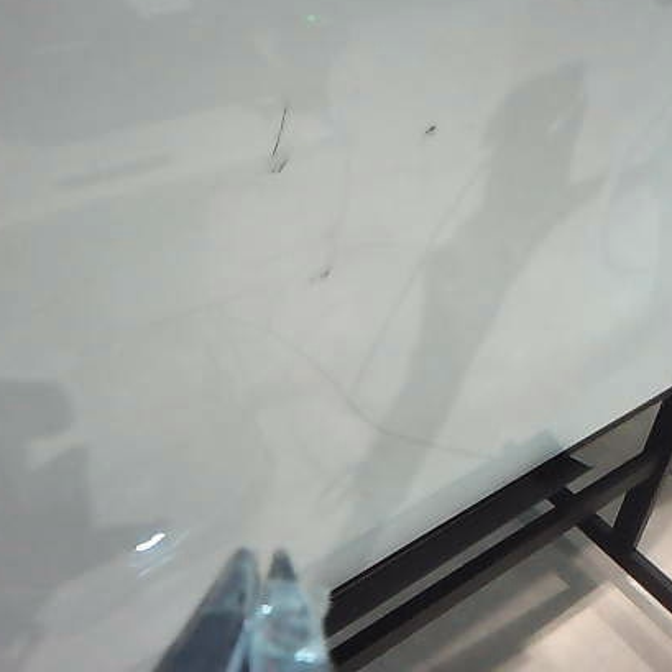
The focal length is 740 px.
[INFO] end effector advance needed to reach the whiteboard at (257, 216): 347 millimeters
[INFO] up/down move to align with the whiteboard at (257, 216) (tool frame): down: 105 millimeters
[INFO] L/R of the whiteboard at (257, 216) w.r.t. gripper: left
